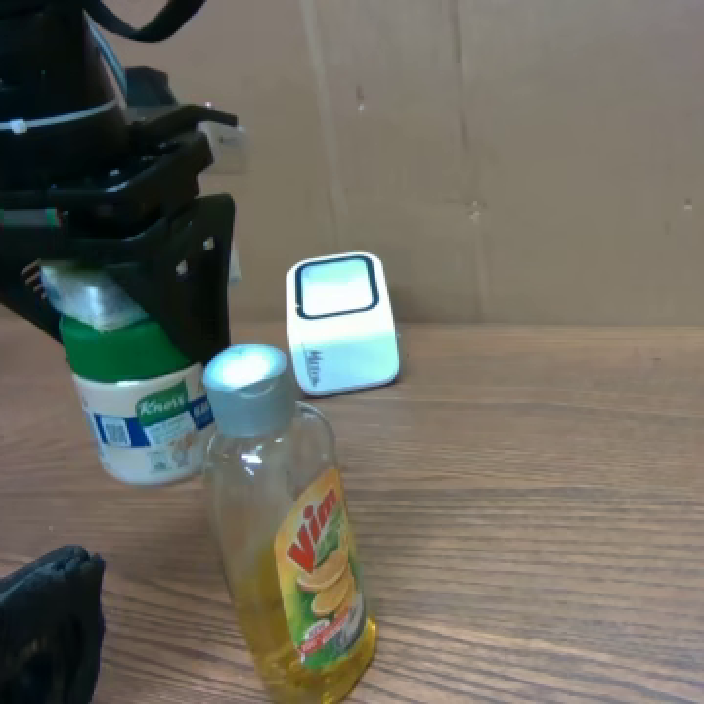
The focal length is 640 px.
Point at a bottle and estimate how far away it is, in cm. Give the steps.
Position in the image: (270, 466)
Edge pixels: (217, 539), (345, 510)
Size in the image = √((345 - 217)² + (539 - 510)²) = 131 px
Physical size ≈ 5.1 cm
Depth = focal length · physical size / size in the image = 640 · 5.1 / 131 = 24.9 cm
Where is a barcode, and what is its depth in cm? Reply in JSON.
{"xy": [114, 427], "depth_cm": 28.1}
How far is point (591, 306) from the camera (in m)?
0.621
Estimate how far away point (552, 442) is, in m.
0.448
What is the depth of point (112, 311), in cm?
26.4
